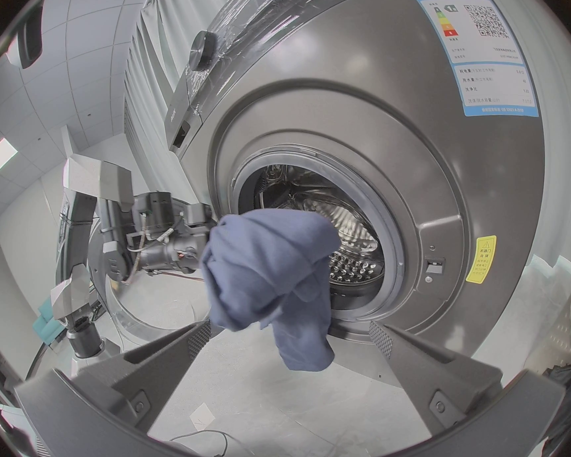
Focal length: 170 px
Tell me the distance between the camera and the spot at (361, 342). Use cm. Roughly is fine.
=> The spot at (361, 342) sits about 29 cm away.
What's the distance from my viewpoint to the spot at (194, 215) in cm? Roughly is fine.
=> About 23 cm.
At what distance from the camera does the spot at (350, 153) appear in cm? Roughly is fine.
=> The camera is 15 cm from the spot at (350, 153).
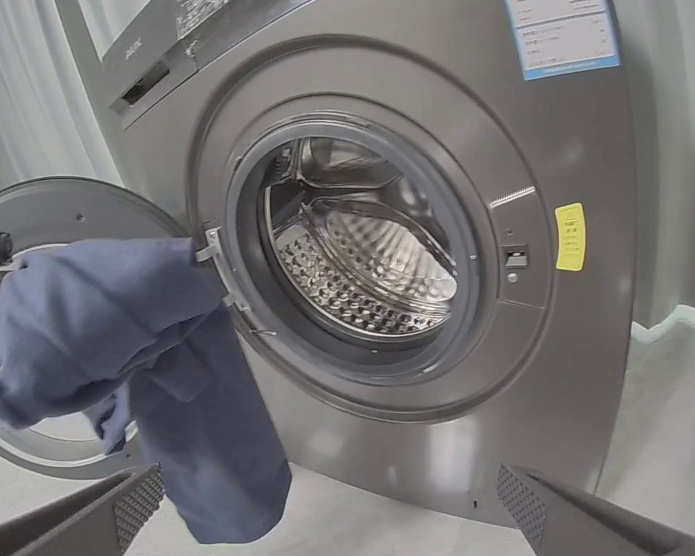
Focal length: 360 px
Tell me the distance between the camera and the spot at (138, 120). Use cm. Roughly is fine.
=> The spot at (138, 120) sits about 44 cm away.
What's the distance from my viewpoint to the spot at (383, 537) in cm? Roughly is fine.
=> About 53 cm.
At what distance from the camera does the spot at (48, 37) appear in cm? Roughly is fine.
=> The camera is 104 cm from the spot at (48, 37).
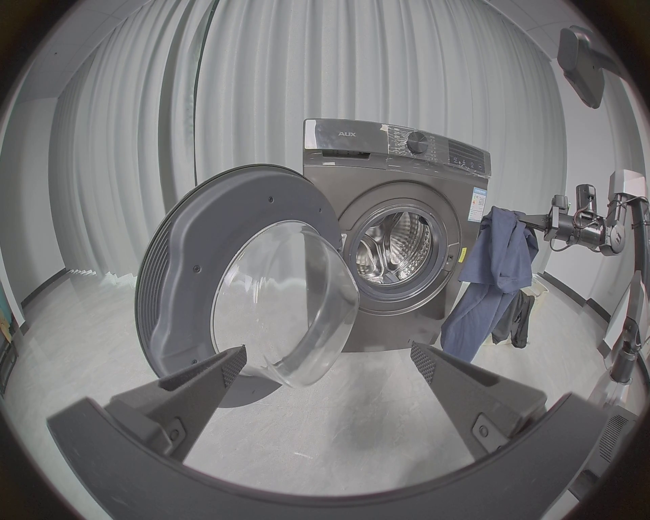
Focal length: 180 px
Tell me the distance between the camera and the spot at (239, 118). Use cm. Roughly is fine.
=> The spot at (239, 118) sits about 75 cm away.
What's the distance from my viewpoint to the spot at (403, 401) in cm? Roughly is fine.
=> About 50 cm.
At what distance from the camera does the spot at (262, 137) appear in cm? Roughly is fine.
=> The camera is 83 cm from the spot at (262, 137).
